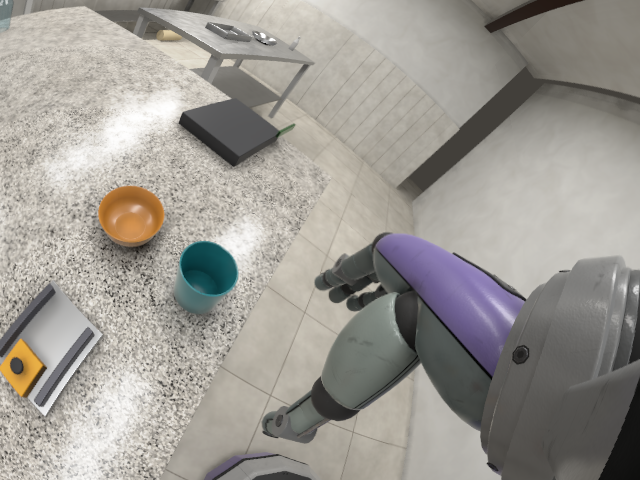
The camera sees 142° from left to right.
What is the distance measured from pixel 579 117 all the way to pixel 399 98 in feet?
8.36

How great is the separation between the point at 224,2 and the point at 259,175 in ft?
15.39

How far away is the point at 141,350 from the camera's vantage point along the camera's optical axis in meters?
0.29

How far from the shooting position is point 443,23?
2503mm

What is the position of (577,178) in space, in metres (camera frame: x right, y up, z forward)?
(2.264, 0.541, 1.424)

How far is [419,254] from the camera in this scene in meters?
0.09

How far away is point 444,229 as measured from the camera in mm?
2986

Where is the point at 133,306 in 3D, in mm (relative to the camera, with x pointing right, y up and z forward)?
(-283, -101, 314)

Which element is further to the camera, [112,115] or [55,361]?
[112,115]

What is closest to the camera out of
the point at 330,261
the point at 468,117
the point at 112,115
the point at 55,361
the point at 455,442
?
the point at 55,361

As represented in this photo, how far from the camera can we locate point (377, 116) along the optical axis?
3599 mm

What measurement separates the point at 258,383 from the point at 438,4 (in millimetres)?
4735

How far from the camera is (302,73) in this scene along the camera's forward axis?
255.4 centimetres

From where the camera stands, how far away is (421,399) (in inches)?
64.53

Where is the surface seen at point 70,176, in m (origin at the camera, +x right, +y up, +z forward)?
(-0.483, 0.123, 0.324)

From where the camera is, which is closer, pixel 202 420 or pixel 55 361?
pixel 55 361

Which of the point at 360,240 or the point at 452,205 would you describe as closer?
the point at 360,240

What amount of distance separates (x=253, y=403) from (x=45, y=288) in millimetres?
1154

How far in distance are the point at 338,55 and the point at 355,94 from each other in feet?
2.22

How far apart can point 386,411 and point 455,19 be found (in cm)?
471.5

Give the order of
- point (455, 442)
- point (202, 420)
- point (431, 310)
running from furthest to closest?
point (455, 442)
point (202, 420)
point (431, 310)

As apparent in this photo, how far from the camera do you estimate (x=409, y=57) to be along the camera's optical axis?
2982mm

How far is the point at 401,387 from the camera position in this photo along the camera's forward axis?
1.73m
